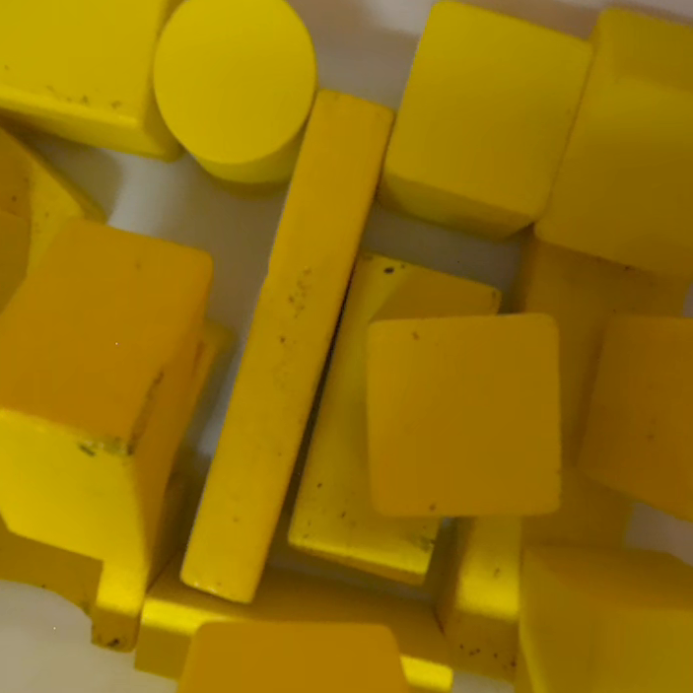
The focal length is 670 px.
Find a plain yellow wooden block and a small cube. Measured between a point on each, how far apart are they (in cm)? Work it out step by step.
Plain yellow wooden block: at (19, 24), depth ≈ 12.4 cm
Small cube: at (465, 378), depth ≈ 10.5 cm
Difference in the image plane ≈ 9.9 cm
Depth difference = 12.4 - 10.5 = 1.9 cm
Distance = √(difference in the image plane² + depth difference²) = √(9.9² + 1.9²) = 10.1 cm
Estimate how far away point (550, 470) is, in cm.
10.5
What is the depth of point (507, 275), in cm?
14.5
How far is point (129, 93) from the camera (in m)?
0.12
